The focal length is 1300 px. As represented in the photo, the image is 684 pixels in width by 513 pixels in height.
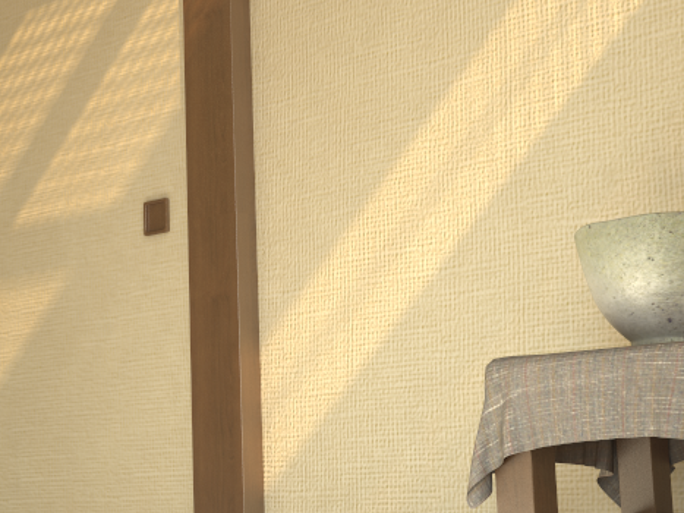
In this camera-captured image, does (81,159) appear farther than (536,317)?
Yes

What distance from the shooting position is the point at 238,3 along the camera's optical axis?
366cm

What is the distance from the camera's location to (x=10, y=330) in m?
4.29

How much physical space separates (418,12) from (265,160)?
62cm

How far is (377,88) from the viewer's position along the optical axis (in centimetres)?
336

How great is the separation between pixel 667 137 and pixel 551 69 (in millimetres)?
355

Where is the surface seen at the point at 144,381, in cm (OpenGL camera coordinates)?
(-57, -36, -386)

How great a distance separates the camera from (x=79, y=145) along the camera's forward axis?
414 cm

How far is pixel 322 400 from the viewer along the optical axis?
340cm

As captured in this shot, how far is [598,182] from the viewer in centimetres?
290

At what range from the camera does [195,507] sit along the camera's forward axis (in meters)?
3.56

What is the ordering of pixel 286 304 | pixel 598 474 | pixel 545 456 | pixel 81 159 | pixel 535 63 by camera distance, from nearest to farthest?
1. pixel 545 456
2. pixel 598 474
3. pixel 535 63
4. pixel 286 304
5. pixel 81 159

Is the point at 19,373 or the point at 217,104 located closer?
the point at 217,104

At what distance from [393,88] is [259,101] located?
47cm

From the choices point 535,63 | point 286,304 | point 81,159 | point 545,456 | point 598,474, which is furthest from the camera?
point 81,159

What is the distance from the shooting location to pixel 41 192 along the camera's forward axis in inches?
167

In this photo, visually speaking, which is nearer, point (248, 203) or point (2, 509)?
point (248, 203)

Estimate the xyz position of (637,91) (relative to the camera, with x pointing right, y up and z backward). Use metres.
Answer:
(0.66, 0.37, -2.85)

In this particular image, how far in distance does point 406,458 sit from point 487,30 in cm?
107

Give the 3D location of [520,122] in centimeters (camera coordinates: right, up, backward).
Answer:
(42, 32, -306)

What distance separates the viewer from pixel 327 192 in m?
3.44

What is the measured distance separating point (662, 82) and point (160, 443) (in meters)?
1.81

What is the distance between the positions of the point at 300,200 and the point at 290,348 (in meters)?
0.39
